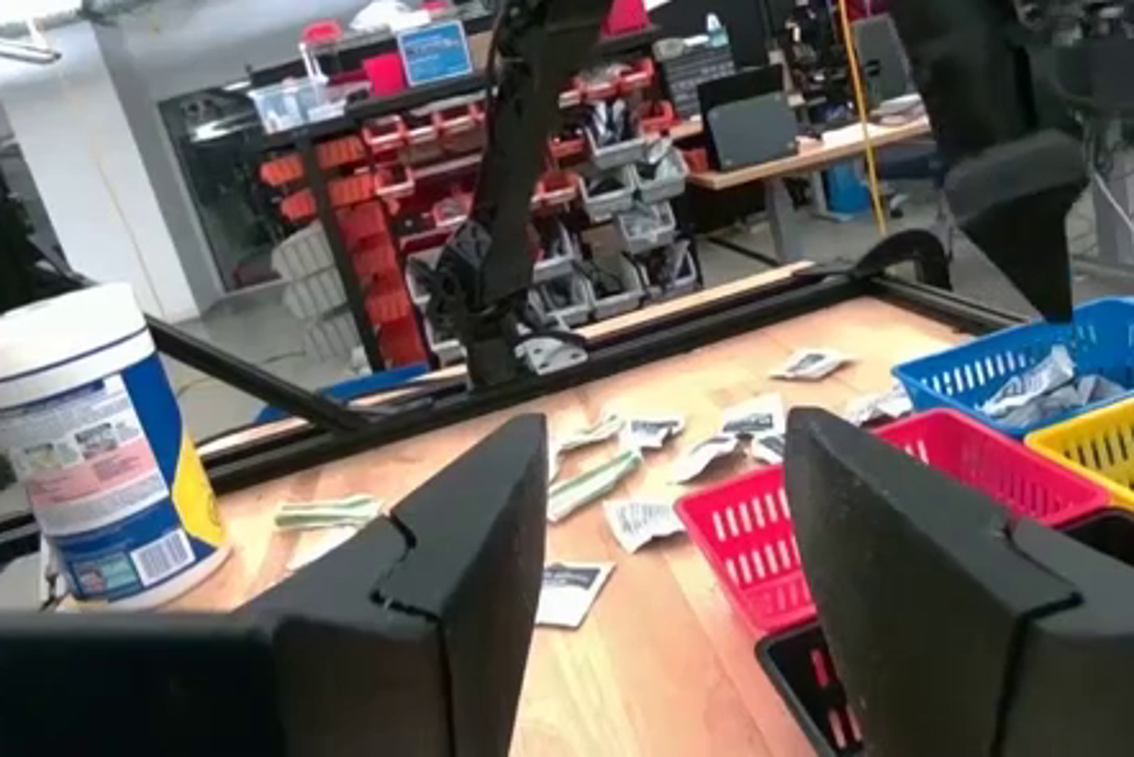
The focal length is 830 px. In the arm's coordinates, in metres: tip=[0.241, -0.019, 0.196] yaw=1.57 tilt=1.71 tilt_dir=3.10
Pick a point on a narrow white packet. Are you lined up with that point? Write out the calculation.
Narrow white packet: pixel (645, 522)
Going straight down, the gripper lands: below the picture
Gap right in the picture ≈ -0.027 m
Gap up in the picture ≈ 0.356 m
Picture right, in the arm's axes = (cos(yaw), sin(yaw)) = (cos(1.57), sin(1.57)) = (0.001, 1.000)
Picture up, in the arm's axes = (-sin(yaw), cos(yaw)) = (-1.000, 0.001)
Move = gap right · picture right + gap up · picture up = -0.027 · (0.001, 1.000) + 0.356 · (-1.000, 0.001) = (-0.356, -0.027) m
Goal = tip + move = (0.241, -0.019) + (-0.356, -0.027) = (-0.115, -0.046) m
Distance to move = √((-0.356)² + (-0.027)²) = 0.357 m
Lined up (within 0.02 m)? 0.357 ≥ 0.02, so no
